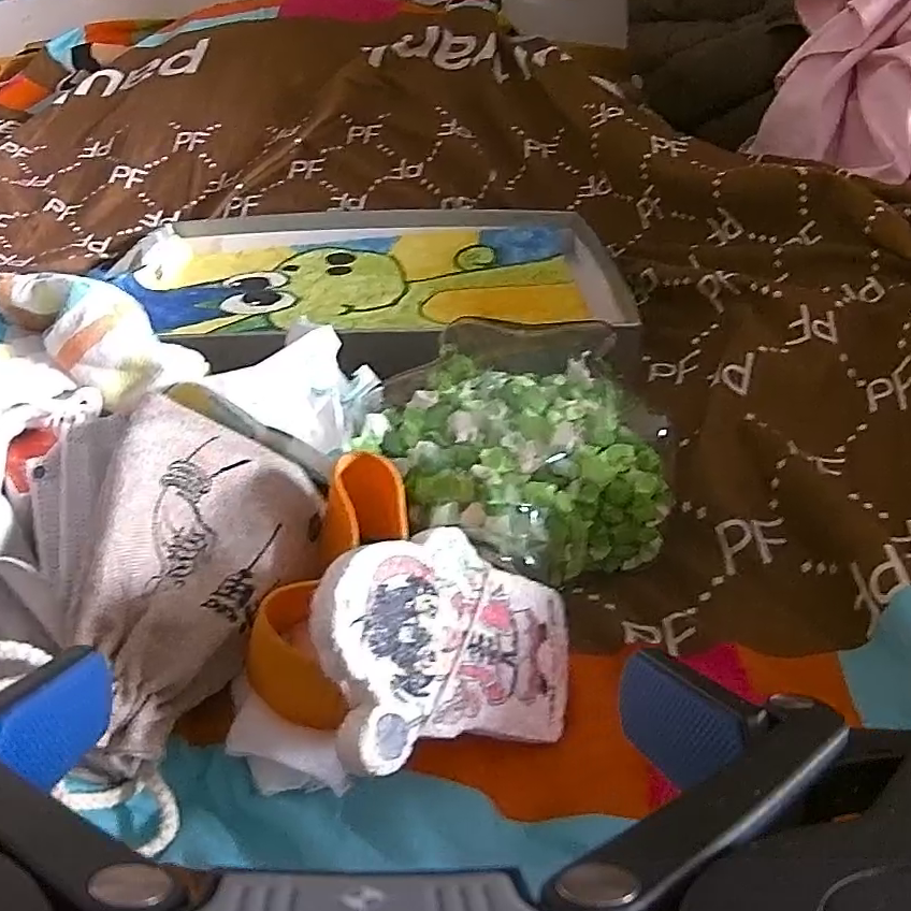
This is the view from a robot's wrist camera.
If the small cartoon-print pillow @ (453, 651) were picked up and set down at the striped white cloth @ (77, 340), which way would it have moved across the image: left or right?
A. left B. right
A.
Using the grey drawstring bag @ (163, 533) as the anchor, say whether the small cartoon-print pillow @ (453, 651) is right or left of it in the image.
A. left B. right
B.
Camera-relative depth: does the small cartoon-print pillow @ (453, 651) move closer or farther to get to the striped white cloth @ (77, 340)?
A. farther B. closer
A.
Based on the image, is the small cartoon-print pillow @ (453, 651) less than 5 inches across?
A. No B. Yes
B.
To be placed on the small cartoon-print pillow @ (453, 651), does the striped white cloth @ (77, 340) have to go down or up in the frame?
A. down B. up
A.
